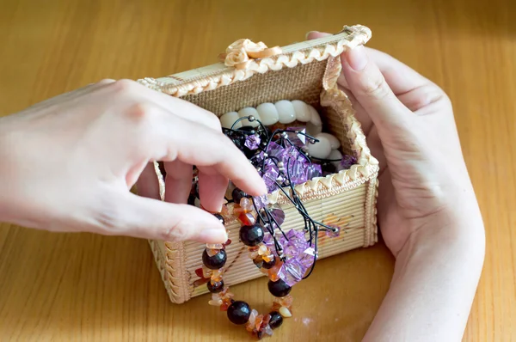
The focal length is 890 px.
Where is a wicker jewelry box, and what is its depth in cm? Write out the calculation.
Location: (319, 192)
Edge pixels: (236, 283), (322, 38)
Span in pixels = √((322 - 236)² + (283 - 38)²) = 260 px
Actual span ≈ 18.0 cm
Depth = focal length · actual span / span in pixels = 890 · 18.0 / 260 = 61.6 cm
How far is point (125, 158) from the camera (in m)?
0.48
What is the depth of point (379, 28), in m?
0.81
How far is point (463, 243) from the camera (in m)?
0.62
